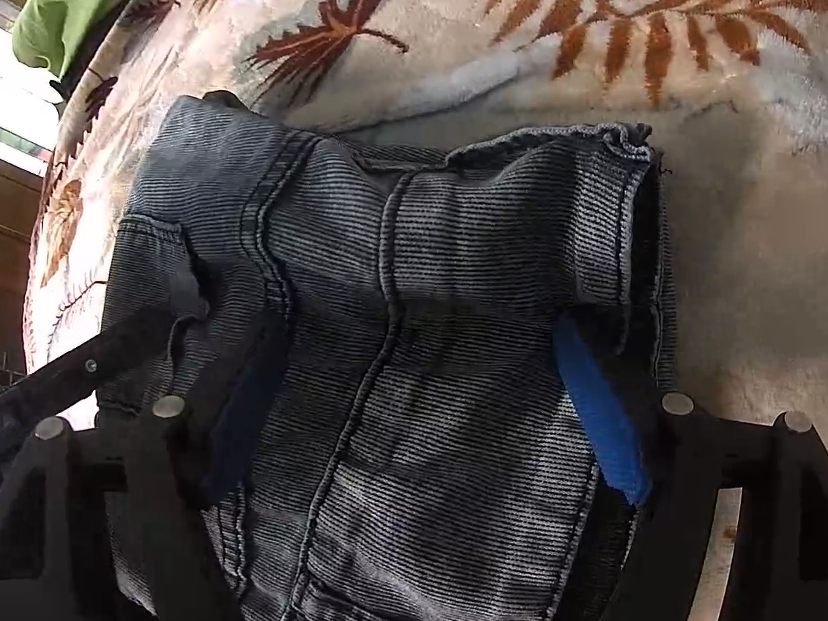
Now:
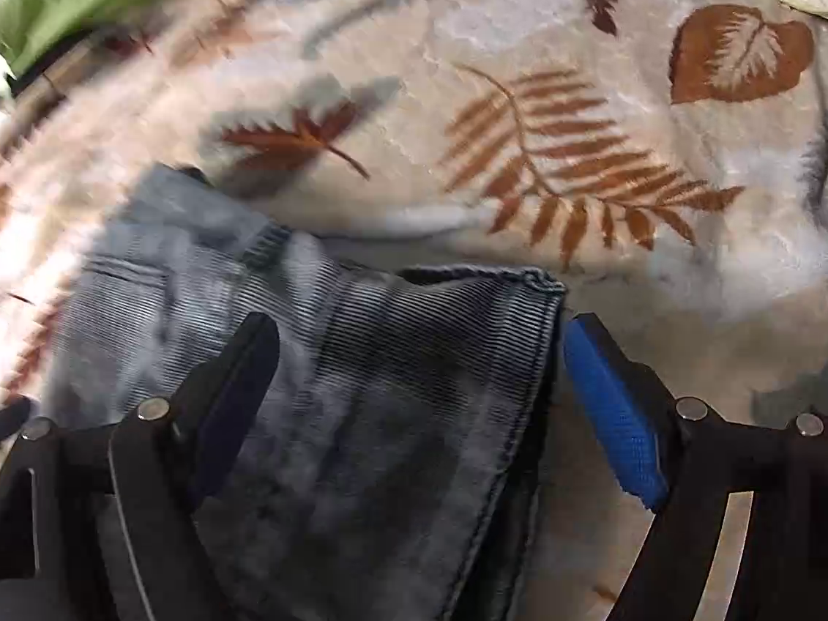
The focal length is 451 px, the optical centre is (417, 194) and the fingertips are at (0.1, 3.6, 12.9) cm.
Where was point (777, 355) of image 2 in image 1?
out of view
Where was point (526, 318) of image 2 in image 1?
[603, 205]
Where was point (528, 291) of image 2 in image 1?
[606, 163]
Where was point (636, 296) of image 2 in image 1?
[750, 128]
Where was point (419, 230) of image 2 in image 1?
[472, 91]
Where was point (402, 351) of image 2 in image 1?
[466, 260]
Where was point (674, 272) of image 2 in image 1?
[792, 92]
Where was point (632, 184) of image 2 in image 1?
out of view
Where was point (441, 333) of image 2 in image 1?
[506, 234]
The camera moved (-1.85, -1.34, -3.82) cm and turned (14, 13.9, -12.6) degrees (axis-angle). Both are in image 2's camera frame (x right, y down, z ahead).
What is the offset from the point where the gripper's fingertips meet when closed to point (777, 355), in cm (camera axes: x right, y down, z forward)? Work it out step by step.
In image 1: out of view, so can't triangulate
Depth by eye ≈ 12.7 cm
Right of the camera ≈ 14.2 cm
Down from the camera ≈ 6.3 cm
From the fingertips = (right, down, depth) − fingertips = (14.2, 6.3, 12.7) − (0.1, 3.6, 12.9) = (14.1, 2.7, -0.2) cm
Would closing now pinch that exact spot? no
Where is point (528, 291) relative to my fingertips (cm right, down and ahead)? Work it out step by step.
In image 1: (606, 163)
Lens distortion: too large to triangulate
Depth by eye ≈ 13.8 cm
Right of the camera ≈ 3.5 cm
Down from the camera ≈ 3.1 cm
From the fingertips = (right, down, depth) − fingertips = (3.5, 3.1, 13.8) − (0.1, 3.6, 12.9) = (3.4, -0.5, 0.9) cm
Would closing now pinch that exact spot? maybe
